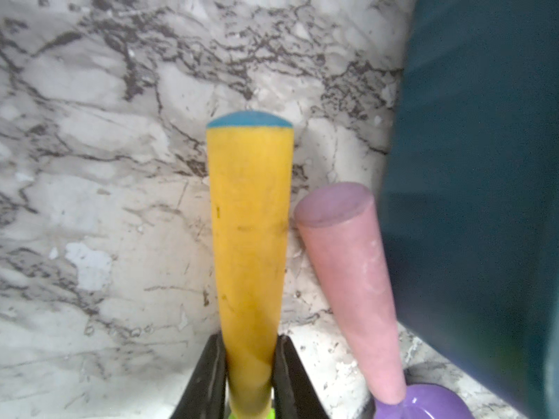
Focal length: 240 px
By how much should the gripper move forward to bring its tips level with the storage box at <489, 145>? I'd say 0.5 centimeters.
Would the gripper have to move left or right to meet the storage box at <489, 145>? That's right.
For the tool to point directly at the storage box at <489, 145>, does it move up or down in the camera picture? Camera frame says up.
